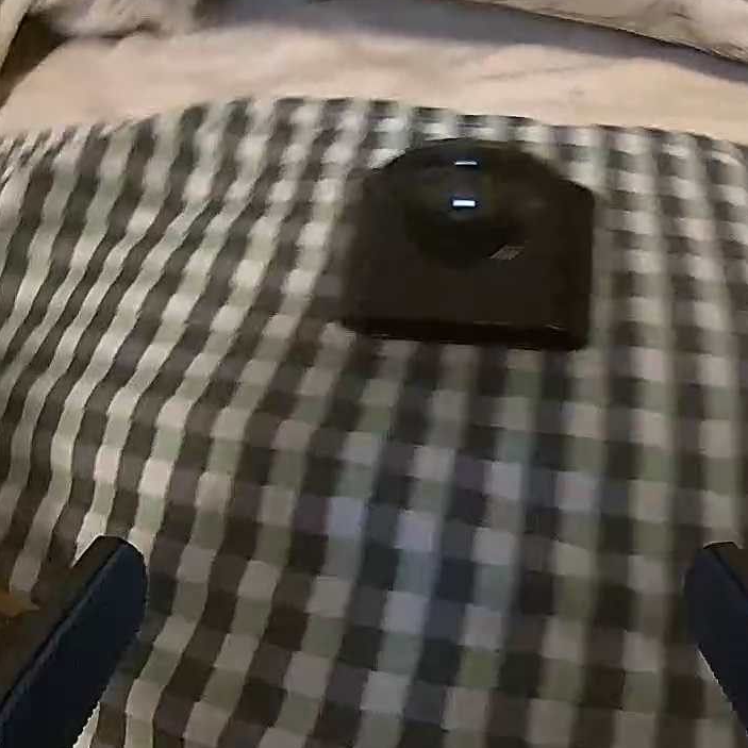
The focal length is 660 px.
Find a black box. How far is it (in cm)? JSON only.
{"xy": [471, 267], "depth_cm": 16.8}
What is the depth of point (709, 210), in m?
0.207
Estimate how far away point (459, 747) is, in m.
0.123
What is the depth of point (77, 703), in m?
0.073
